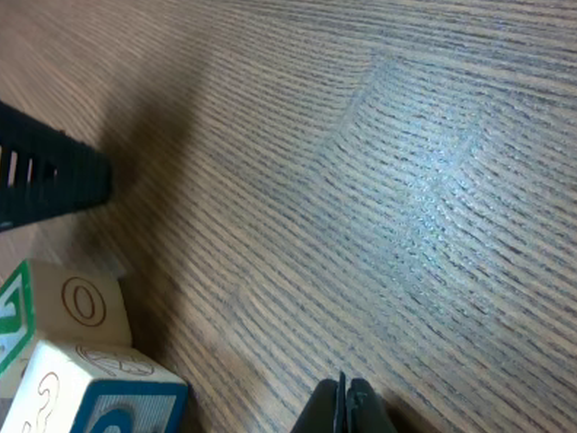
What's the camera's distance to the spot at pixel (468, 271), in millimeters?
approx. 90 mm
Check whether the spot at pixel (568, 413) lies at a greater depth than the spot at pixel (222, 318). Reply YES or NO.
NO
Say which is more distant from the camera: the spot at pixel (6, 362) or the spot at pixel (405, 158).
the spot at pixel (6, 362)
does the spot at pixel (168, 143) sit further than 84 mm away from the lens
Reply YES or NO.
YES
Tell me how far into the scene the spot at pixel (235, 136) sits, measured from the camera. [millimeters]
approx. 152 mm
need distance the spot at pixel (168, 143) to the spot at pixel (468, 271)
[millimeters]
approx. 122 mm
